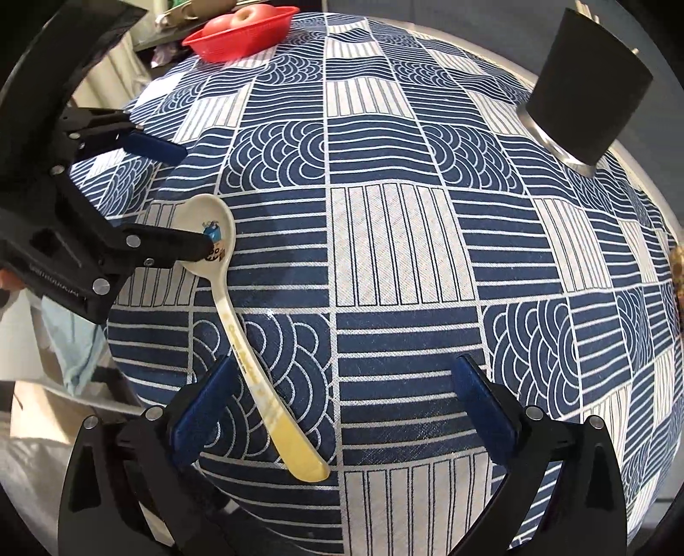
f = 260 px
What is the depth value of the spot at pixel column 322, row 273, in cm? 13.0 cm
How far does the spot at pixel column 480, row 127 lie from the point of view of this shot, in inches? 7.0 in
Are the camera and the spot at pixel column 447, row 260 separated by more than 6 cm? Yes
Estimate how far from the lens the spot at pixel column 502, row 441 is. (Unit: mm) 61 mm
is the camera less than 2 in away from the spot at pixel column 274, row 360 No
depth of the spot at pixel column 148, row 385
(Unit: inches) 4.2 in
